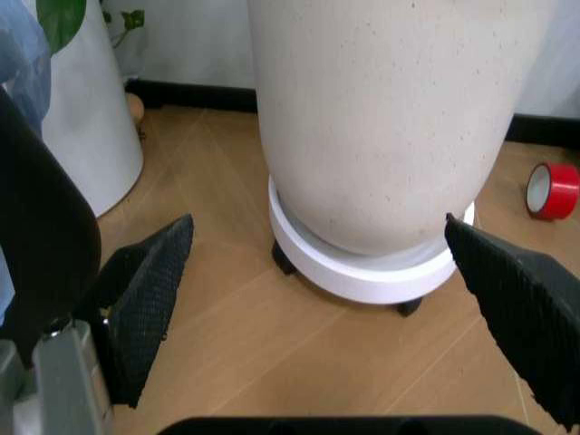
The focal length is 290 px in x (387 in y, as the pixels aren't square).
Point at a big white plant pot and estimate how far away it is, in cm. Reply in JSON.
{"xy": [387, 99], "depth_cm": 30.5}
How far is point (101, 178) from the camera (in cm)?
68.7
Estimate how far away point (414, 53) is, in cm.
27.6
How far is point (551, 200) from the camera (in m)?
0.60
